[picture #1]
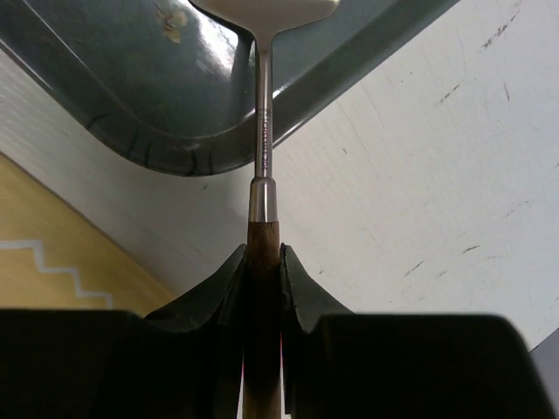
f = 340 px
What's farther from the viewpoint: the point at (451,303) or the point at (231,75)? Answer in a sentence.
When the point at (451,303) and the point at (231,75) are compared by camera distance, the farther is the point at (451,303).
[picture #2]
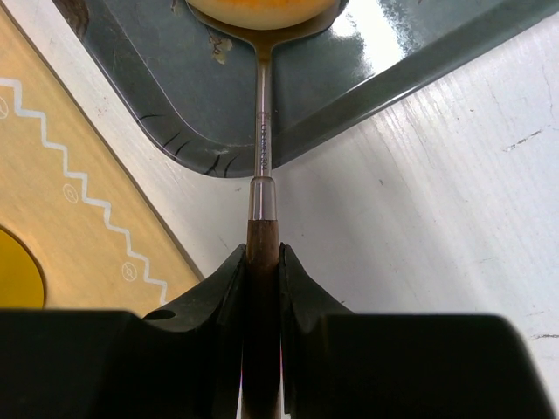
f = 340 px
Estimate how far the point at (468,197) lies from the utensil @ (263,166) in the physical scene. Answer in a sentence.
The distance from the utensil @ (263,166) to the point at (468,197) is 3.9 inches.
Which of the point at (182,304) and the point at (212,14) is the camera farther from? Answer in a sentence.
Ranking the point at (182,304) and the point at (212,14) by depth, the farther comes out as the point at (212,14).
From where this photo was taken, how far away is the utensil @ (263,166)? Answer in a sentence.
Seen from the camera, the utensil @ (263,166) lies at a depth of 4.8 inches.
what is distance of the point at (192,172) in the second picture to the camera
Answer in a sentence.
Relative to the camera, the point at (192,172) in the second picture sits at a depth of 6.7 inches.
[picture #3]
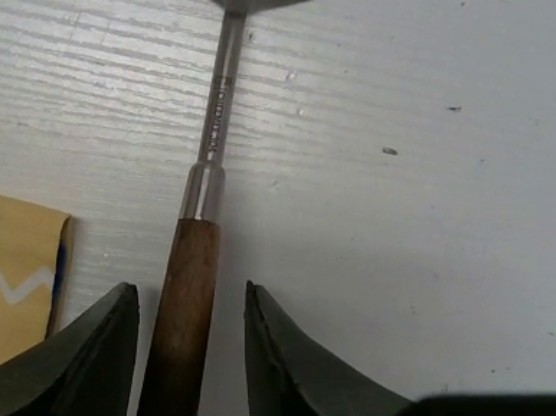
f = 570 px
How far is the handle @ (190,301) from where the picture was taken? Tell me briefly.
The depth of the handle @ (190,301) is 4.9 inches.
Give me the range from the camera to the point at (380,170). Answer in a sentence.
Seen from the camera, the point at (380,170) lies at a depth of 6.6 inches.
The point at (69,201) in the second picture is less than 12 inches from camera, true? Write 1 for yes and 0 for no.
1
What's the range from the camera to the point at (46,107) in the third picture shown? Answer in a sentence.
The z-distance from the camera to the point at (46,107) in the third picture shown is 6.1 inches.
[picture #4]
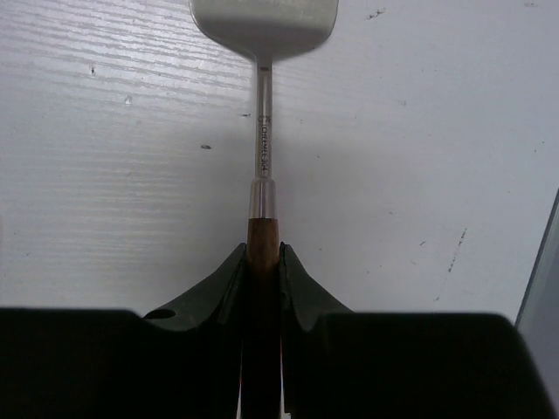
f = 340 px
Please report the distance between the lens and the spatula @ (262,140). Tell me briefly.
Measured from the camera, the spatula @ (262,140) is 5.4 inches away.
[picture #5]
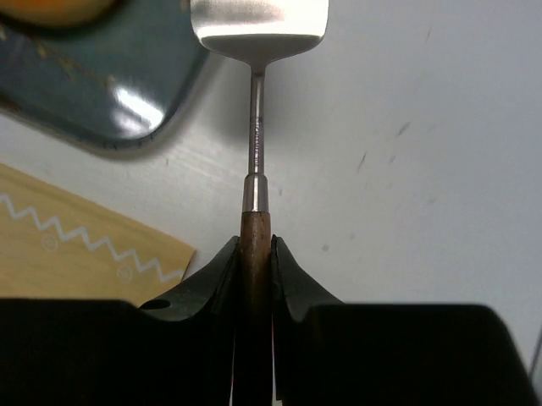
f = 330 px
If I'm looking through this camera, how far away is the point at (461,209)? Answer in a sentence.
Along the camera's viewing axis, the point at (461,209) is 10.2 inches out.
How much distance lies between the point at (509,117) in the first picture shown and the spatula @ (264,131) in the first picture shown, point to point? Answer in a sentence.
A straight line from the point at (509,117) in the first picture shown to the spatula @ (264,131) in the first picture shown would be 6.1 inches long.
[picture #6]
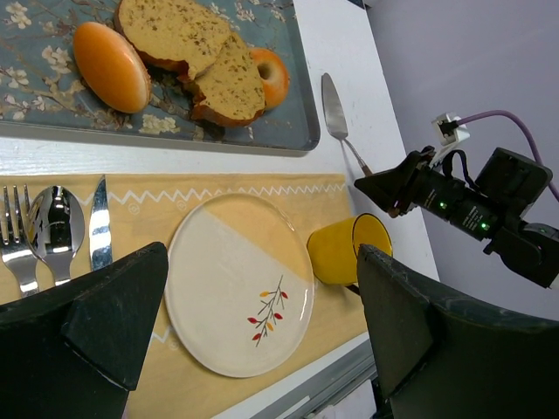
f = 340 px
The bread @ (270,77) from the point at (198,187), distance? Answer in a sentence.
The vector from the bread @ (270,77) to the point at (198,187) has a length of 7.3 inches.
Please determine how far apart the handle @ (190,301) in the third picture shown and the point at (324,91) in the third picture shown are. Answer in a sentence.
The direct distance between the handle @ (190,301) in the third picture shown and the point at (324,91) in the third picture shown works out to 2.9 inches.
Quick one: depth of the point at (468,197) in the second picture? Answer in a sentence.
The point at (468,197) in the second picture is at a depth of 6.1 inches.
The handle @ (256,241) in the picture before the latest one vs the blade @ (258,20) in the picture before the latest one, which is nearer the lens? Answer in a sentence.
Of the handle @ (256,241) in the picture before the latest one and the blade @ (258,20) in the picture before the latest one, nearest the camera position is the handle.
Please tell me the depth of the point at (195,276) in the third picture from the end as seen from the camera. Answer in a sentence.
The camera is separated from the point at (195,276) in the third picture from the end by 6.3 inches.
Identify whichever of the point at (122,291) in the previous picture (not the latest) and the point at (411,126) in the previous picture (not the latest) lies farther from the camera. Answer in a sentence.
Looking at the point at (122,291) in the previous picture (not the latest) and the point at (411,126) in the previous picture (not the latest), the one further back is the point at (411,126) in the previous picture (not the latest).
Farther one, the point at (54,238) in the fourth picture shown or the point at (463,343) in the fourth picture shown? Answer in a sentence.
Of the point at (54,238) in the fourth picture shown and the point at (463,343) in the fourth picture shown, the one sitting further away is the point at (54,238) in the fourth picture shown.
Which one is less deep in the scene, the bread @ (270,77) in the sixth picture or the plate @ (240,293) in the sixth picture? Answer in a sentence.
Comparing the bread @ (270,77) in the sixth picture and the plate @ (240,293) in the sixth picture, the smaller distance from the camera belongs to the plate.
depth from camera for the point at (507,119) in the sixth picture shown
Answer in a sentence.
The distance from the camera to the point at (507,119) in the sixth picture shown is 26.6 inches.
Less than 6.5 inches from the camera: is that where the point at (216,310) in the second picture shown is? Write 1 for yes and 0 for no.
1
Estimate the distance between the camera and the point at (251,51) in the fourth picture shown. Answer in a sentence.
The point at (251,51) in the fourth picture shown is at a depth of 5.4 inches.
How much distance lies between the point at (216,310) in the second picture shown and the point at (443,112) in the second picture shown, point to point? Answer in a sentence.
The distance from the point at (216,310) in the second picture shown to the point at (443,112) in the second picture shown is 4.9 inches.
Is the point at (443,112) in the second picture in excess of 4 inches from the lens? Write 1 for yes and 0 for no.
1
